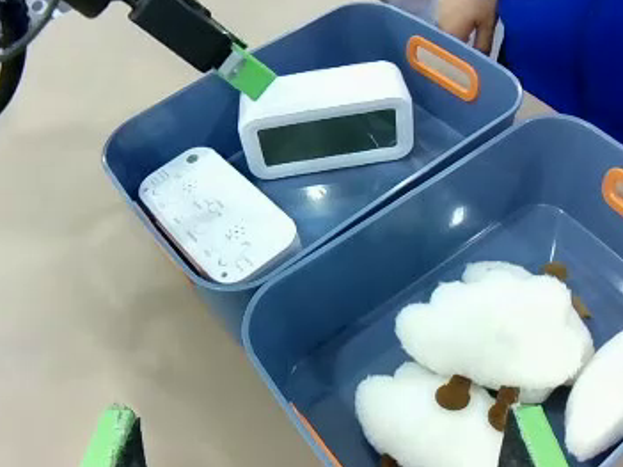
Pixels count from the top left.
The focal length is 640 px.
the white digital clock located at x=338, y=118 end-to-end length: 131 mm
